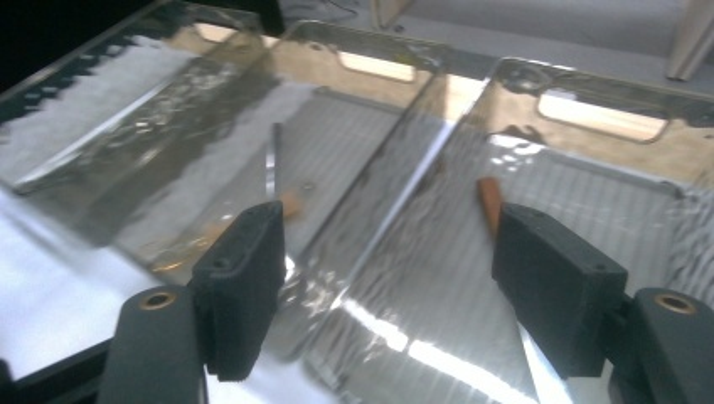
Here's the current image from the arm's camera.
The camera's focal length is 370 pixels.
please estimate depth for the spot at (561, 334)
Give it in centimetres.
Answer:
The camera is separated from the spot at (561, 334) by 7.5 cm.
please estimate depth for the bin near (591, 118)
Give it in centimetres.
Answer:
The camera is separated from the bin near (591, 118) by 27.5 cm.
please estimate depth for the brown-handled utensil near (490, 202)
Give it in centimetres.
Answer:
The camera is separated from the brown-handled utensil near (490, 202) by 27.1 cm.
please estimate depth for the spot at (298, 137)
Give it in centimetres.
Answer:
The camera is separated from the spot at (298, 137) by 36.1 cm.
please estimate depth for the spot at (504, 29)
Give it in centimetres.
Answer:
The camera is separated from the spot at (504, 29) by 166.3 cm.
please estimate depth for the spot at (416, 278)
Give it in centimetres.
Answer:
The camera is separated from the spot at (416, 278) by 25.9 cm.
